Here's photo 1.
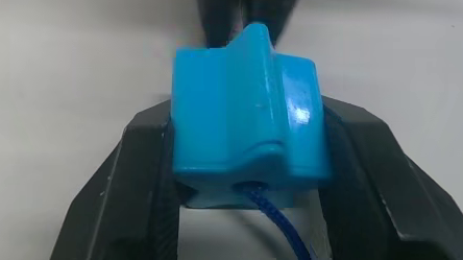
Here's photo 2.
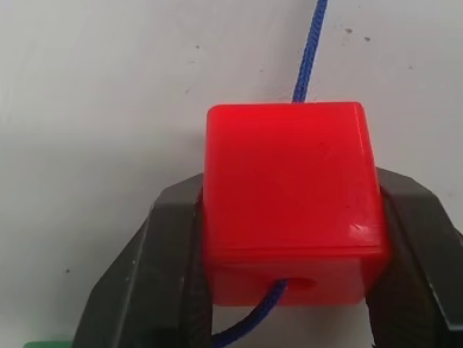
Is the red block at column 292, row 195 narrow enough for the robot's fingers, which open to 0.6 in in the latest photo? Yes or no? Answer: No
